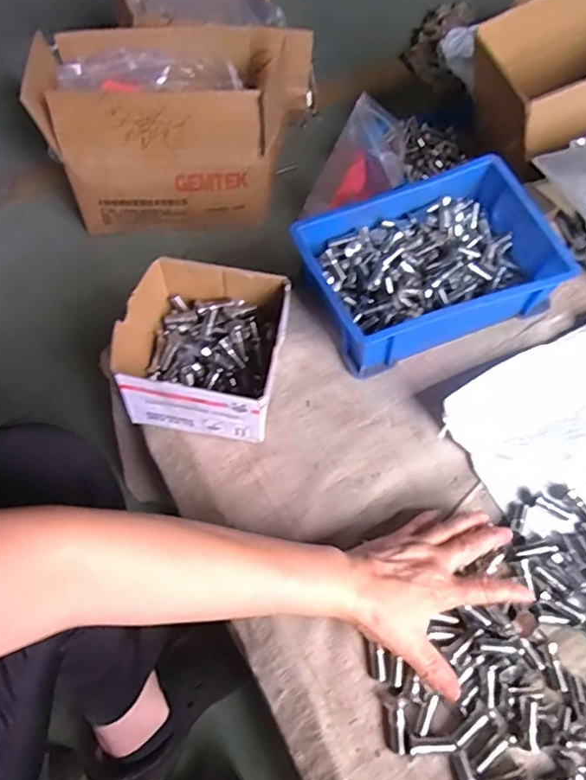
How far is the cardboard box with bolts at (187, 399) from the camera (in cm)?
55.8
